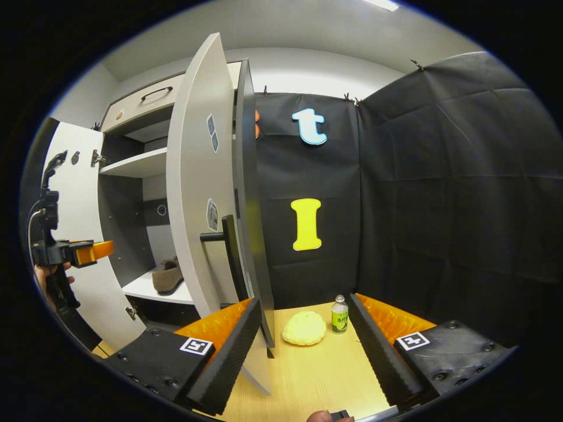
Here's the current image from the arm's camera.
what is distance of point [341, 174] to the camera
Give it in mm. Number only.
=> 1062
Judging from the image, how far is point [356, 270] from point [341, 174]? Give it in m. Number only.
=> 0.715
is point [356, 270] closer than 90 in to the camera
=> Yes
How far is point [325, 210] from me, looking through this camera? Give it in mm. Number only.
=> 1066
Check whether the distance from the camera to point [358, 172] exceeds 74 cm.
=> Yes
